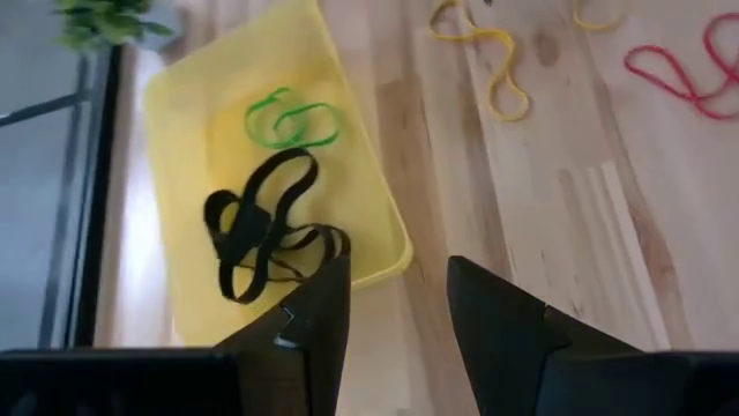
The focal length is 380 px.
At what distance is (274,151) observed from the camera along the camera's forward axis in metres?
0.369

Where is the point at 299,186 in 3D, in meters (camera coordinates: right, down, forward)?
(-0.065, -0.022, 0.334)

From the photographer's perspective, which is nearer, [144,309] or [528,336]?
[528,336]

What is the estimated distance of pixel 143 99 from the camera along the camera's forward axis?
0.352 m

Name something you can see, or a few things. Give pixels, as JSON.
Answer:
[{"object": "green band", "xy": [297, 116]}]

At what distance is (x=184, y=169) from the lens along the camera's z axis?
0.364 m

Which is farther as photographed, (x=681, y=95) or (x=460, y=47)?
(x=460, y=47)

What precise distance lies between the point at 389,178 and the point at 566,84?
6.45 inches

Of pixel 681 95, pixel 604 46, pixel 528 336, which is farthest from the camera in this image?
pixel 604 46

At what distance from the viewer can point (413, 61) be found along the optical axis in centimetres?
35.0

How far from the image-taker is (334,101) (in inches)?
14.35

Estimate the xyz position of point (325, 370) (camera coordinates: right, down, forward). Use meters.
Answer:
(-0.009, 0.030, 0.071)

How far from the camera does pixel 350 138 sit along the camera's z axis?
349 mm

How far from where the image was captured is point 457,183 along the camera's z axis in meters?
0.311

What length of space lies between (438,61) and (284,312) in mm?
323

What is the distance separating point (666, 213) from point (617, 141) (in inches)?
2.45

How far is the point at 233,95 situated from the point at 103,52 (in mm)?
205

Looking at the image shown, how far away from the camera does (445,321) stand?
28.8 cm
